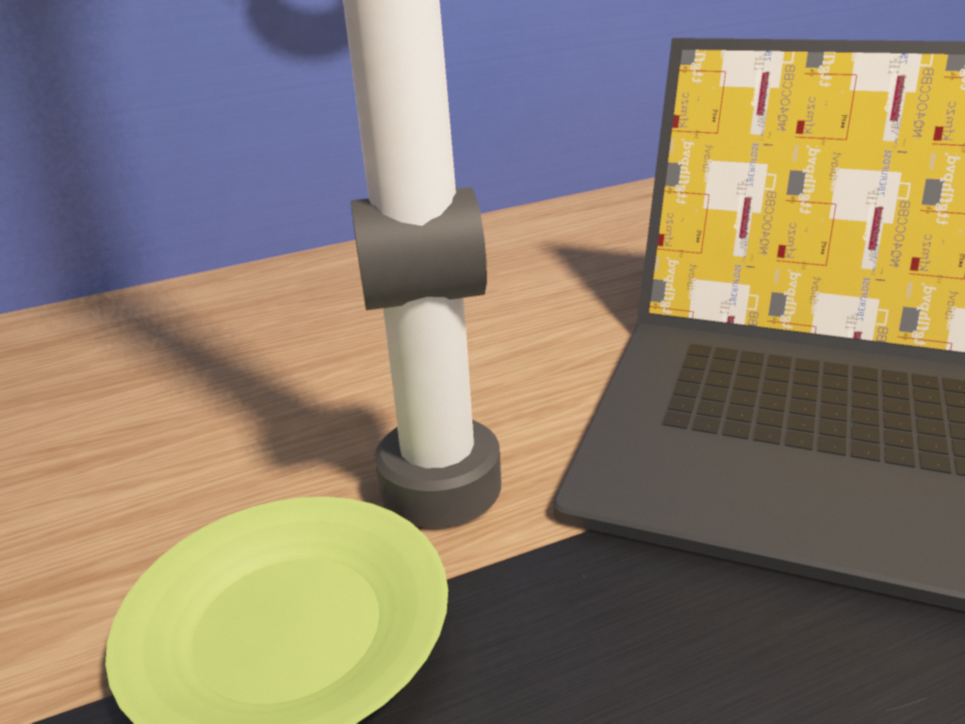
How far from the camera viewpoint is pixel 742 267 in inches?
24.74

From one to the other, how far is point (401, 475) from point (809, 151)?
1.245 ft

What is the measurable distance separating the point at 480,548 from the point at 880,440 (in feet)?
0.848

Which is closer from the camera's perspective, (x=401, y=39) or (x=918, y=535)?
(x=401, y=39)

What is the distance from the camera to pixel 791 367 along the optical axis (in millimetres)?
594

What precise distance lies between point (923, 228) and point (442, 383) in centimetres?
37.1

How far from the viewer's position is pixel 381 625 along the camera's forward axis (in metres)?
0.416

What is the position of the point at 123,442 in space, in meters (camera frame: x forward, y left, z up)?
(0.577, 0.249, -0.056)

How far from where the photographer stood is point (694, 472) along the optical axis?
49.7 centimetres

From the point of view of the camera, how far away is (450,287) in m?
0.418

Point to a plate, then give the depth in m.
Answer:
(279,617), 0.425 m

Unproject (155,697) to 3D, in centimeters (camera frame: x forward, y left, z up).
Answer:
(37.5, 14.8, -15.2)

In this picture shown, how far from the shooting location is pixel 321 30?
77.2 centimetres

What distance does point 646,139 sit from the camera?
97.6 centimetres

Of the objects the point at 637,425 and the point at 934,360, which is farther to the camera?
the point at 934,360

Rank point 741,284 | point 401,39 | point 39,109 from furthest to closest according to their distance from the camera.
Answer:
point 39,109 → point 741,284 → point 401,39

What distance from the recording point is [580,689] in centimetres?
38.4

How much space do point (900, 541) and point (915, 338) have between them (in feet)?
0.688
